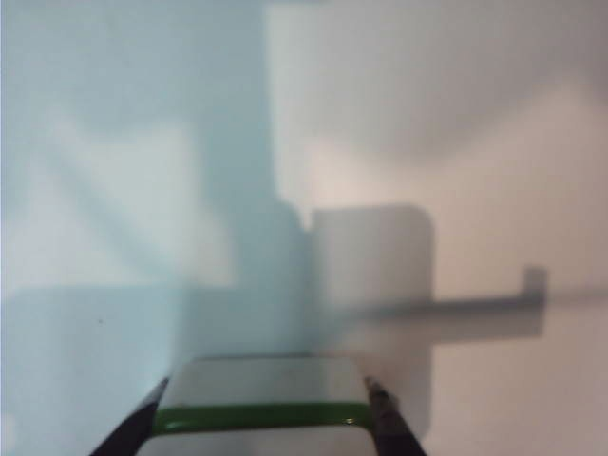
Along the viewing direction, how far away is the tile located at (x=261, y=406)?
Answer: 8.4 cm
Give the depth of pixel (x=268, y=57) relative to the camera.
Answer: 9.2 cm
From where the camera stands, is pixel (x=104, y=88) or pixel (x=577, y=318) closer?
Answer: pixel (x=104, y=88)
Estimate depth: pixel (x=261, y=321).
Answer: 10.4 cm
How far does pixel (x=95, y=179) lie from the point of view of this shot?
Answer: 9.4 cm
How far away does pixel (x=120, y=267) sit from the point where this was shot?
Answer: 9.8 cm
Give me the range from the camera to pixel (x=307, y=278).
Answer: 10.3 cm
